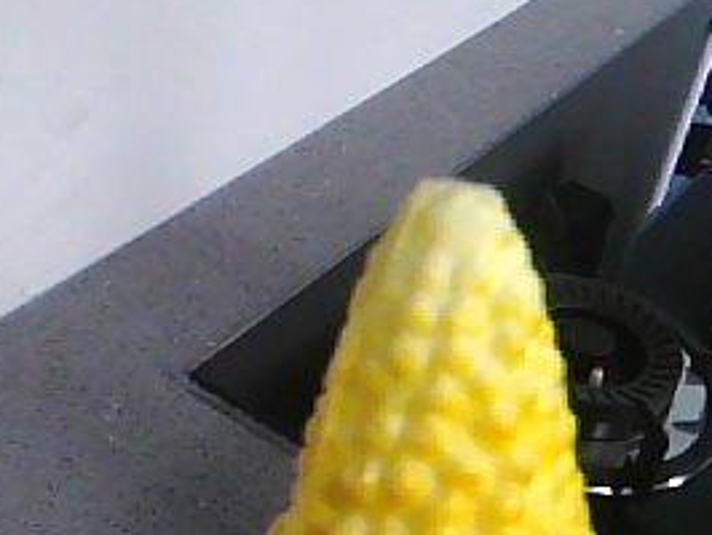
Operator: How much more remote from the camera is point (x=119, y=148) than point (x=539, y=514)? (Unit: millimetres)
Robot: 597
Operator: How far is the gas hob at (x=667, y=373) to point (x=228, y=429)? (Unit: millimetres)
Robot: 231
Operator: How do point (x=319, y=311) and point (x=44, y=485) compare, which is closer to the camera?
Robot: point (x=44, y=485)
